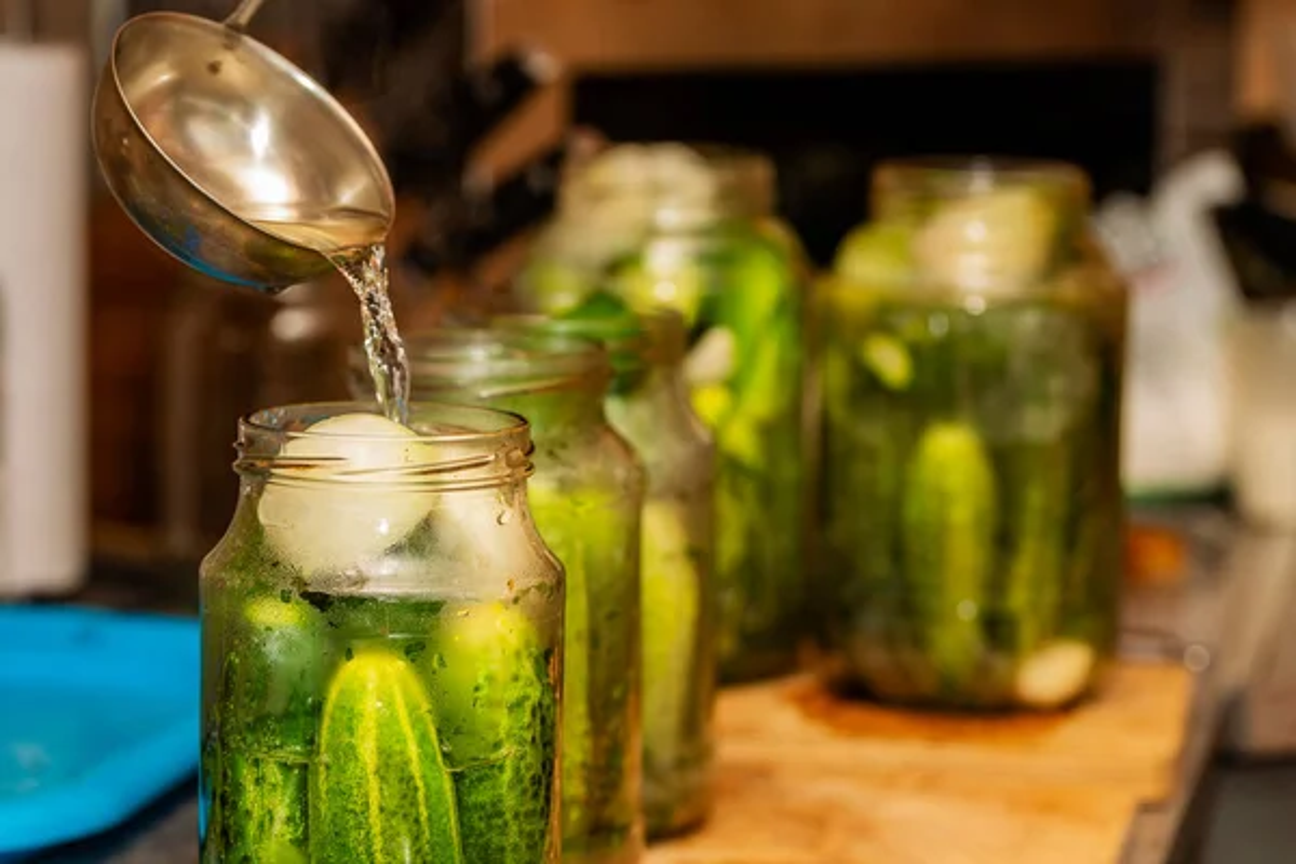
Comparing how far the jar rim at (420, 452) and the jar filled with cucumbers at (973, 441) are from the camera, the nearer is the jar rim.
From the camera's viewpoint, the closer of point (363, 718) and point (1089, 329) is point (363, 718).
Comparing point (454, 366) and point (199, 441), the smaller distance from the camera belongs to point (454, 366).
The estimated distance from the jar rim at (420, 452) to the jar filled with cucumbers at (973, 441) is 39.9 centimeters.
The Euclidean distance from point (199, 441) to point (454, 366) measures 57.9 centimeters.
